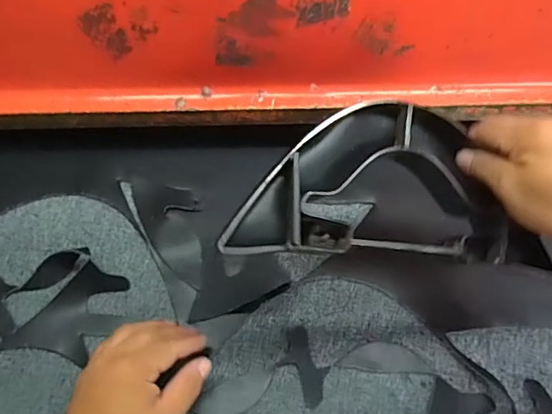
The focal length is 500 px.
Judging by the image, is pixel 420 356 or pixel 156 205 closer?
pixel 420 356

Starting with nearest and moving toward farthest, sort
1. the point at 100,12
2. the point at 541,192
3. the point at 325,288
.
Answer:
1. the point at 541,192
2. the point at 100,12
3. the point at 325,288

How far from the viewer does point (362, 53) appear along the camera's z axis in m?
0.471

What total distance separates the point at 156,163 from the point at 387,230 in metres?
0.251

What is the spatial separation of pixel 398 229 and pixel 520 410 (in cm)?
19.1

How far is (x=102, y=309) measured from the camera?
0.452 m

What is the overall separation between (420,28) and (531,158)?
0.179m

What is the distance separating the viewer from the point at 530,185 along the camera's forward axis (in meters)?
0.330

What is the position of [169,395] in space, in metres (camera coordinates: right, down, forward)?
(-0.079, 0.139, 0.364)

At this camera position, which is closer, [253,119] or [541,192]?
[541,192]

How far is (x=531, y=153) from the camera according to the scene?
331 mm

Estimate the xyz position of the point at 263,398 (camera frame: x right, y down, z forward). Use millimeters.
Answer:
(-10, 161, 418)

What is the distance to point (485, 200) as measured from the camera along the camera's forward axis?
1.247ft

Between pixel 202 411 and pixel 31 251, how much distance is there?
0.748 feet

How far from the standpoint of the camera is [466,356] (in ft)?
1.450

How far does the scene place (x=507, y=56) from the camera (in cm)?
48.4

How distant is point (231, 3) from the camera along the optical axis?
416 millimetres

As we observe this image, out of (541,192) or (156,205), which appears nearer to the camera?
(541,192)

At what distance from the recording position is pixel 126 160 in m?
0.527

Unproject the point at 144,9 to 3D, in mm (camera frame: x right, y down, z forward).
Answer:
(-111, -167, 416)

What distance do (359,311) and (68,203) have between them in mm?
311

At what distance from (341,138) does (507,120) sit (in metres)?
0.114

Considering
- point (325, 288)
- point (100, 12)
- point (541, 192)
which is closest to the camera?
point (541, 192)
